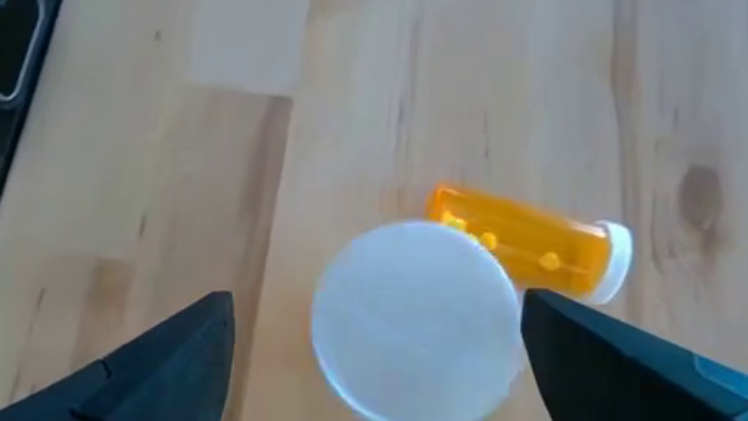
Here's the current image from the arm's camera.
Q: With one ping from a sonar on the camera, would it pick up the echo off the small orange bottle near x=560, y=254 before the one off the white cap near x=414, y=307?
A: no
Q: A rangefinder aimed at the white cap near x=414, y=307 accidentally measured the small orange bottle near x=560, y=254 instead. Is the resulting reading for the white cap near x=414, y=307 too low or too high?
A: too high
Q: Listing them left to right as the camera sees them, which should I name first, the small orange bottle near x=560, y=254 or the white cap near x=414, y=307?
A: the white cap
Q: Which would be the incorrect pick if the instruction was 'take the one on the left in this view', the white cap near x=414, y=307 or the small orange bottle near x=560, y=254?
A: the small orange bottle
